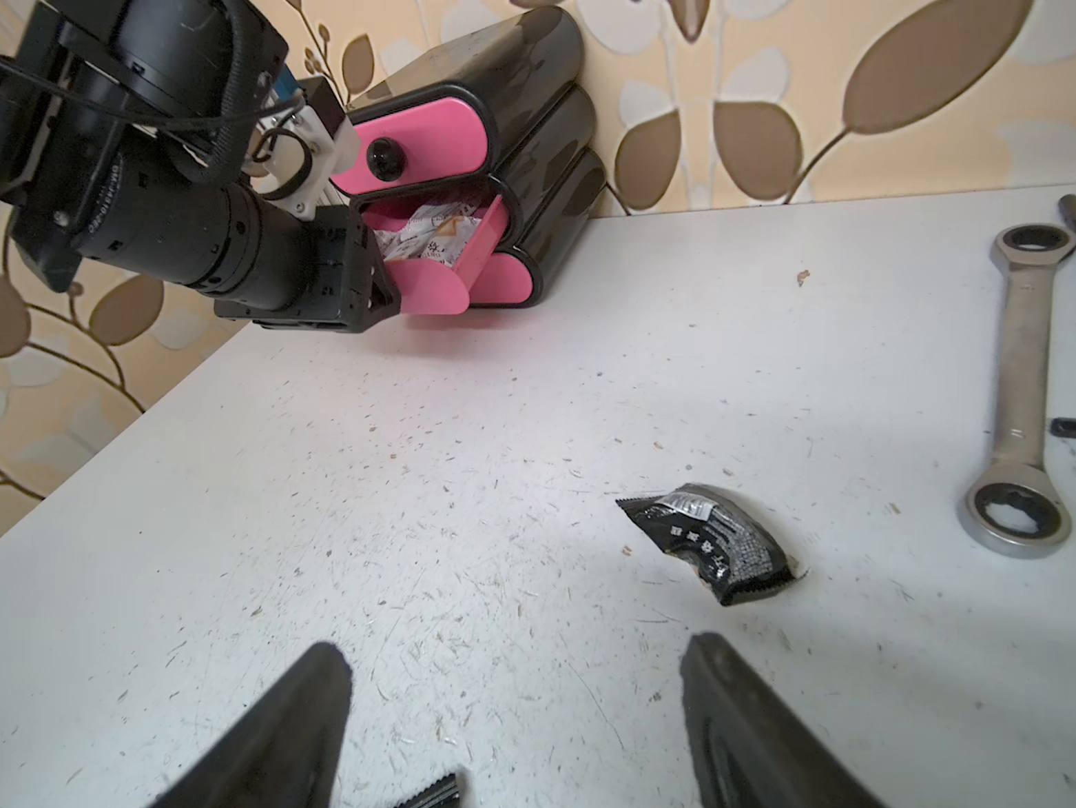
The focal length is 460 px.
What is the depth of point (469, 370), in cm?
41.8
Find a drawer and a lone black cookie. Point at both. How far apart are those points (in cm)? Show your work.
Drawer: at (479, 143), depth: about 35.6 cm
Lone black cookie: at (711, 544), depth: about 22.1 cm
Offset in the image plane: about 27.6 cm
Depth offset = 35.6 - 22.1 = 13.5 cm
Distance = sqrt(offset in the image plane^2 + depth offset^2) = sqrt(27.6^2 + 13.5^2) = 30.7 cm
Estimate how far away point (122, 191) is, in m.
0.192
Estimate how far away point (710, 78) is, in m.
0.404
